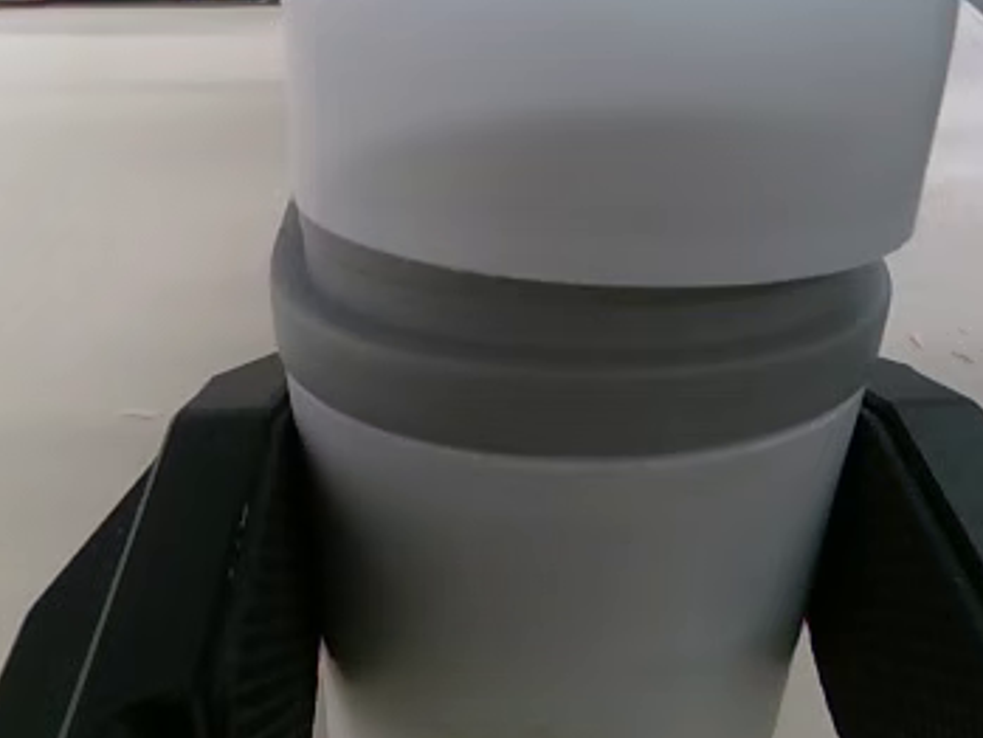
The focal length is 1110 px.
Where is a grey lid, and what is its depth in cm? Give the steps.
Pixel: (429, 353)
Endpoints: (276, 319), (865, 373)
Size in the image = sqrt((865 - 276)**2 + (373 - 319)**2) = 591 px
Physical size ~ 3.8 cm
Distance = focal length * physical size / size in the image = 1110 * 3.8 / 591 = 7.1 cm
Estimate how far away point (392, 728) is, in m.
0.085
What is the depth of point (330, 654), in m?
0.088
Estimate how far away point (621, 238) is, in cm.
6.1
